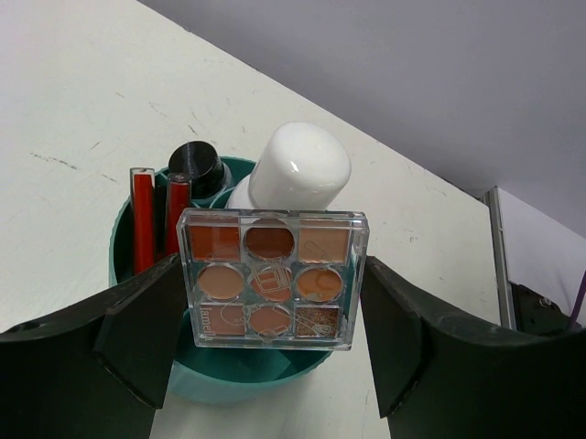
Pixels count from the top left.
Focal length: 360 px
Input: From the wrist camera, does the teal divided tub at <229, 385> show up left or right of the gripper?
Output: Left.
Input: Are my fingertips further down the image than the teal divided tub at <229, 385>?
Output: No.
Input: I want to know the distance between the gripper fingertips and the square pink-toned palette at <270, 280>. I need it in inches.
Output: 0.4 inches.
